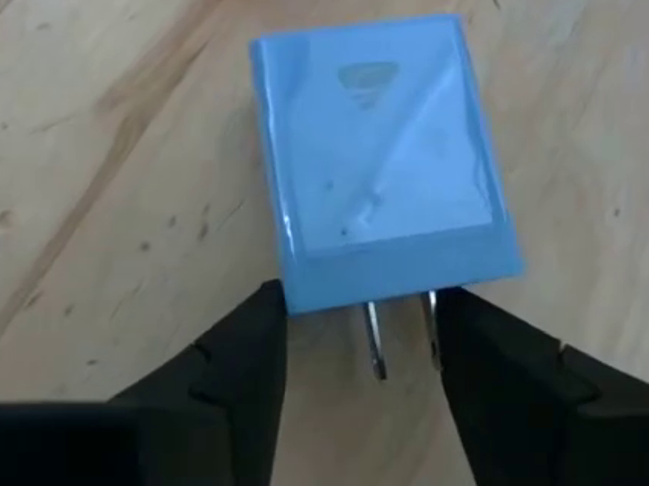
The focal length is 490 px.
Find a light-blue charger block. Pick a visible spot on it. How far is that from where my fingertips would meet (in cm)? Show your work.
Where the fingertips would meet: pixel (359, 301), depth ~ 10.9 cm
Light-blue charger block: pixel (395, 229), depth ~ 8.7 cm
Forward = object depth - fingertip depth = 8.7 - 10.9 = -2.2 cm
Right of the fingertips ~ 0.4 cm
Down from the fingertips ~ -1.6 cm
Total distance = sqrt(forward**2 + right**2 + down**2) = sqrt((-2.2)**2 + 0.4**2 + (-1.6)**2) = 2.7 cm
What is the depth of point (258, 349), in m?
0.072
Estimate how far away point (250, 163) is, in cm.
12.0
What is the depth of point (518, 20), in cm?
13.7
